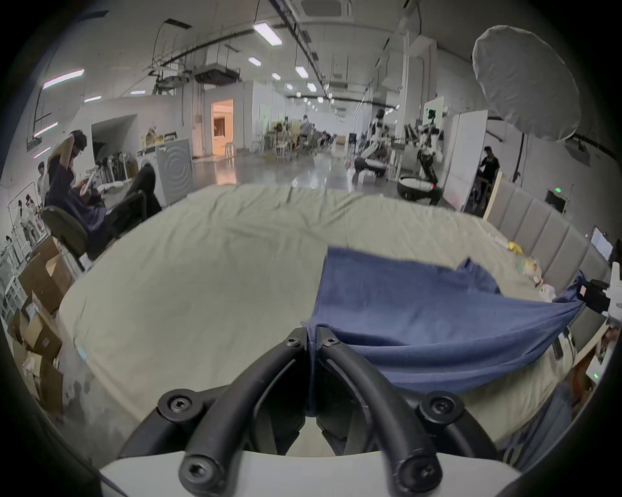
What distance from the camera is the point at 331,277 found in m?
0.437

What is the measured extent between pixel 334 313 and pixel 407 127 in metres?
2.947

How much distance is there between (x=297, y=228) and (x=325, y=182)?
111.23 inches

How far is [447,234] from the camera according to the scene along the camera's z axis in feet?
2.265

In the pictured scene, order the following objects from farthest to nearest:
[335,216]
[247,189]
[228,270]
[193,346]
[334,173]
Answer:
[334,173] → [247,189] → [335,216] → [228,270] → [193,346]

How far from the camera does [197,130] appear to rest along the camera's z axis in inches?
199.92

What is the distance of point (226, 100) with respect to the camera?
482.2 centimetres

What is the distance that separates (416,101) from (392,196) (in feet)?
13.078

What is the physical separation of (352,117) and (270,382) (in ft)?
24.336

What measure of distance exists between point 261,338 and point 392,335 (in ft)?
0.804

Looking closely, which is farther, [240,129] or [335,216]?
[240,129]

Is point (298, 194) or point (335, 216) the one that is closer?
point (335, 216)

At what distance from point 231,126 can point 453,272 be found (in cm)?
756.3

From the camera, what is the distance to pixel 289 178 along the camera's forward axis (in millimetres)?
3398

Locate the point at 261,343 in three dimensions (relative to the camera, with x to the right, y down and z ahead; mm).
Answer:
(-87, 167, 292)

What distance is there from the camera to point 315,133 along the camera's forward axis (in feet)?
18.531

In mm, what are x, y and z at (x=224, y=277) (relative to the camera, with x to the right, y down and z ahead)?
(-213, 70, 419)

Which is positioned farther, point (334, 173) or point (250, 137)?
point (250, 137)

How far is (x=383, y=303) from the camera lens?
0.375 m

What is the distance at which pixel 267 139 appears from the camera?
5.596m

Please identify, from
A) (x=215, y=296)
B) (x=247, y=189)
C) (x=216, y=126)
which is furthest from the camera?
(x=216, y=126)

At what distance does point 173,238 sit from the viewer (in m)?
0.552

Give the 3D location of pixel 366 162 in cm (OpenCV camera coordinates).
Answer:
(116.4, -182.8, 349.5)
